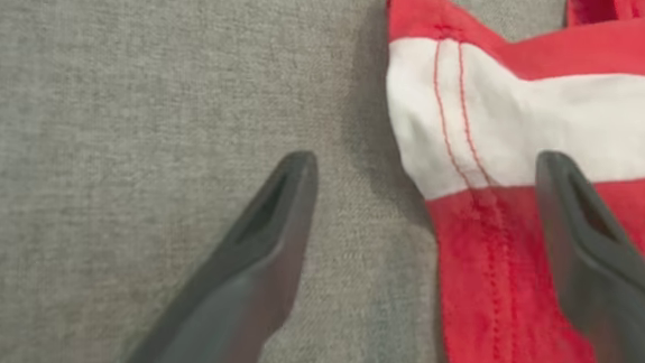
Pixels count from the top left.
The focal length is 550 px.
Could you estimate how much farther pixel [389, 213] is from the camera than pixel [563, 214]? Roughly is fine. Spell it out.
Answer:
Two inches.
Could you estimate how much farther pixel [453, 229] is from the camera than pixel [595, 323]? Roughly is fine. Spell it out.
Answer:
Two inches.
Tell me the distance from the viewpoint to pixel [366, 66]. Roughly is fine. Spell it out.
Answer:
Six inches.
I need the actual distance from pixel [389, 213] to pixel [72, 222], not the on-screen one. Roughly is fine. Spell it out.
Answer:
Three inches.
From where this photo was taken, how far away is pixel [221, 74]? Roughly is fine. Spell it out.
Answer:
Five inches.
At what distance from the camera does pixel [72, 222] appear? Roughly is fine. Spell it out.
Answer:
Four inches.
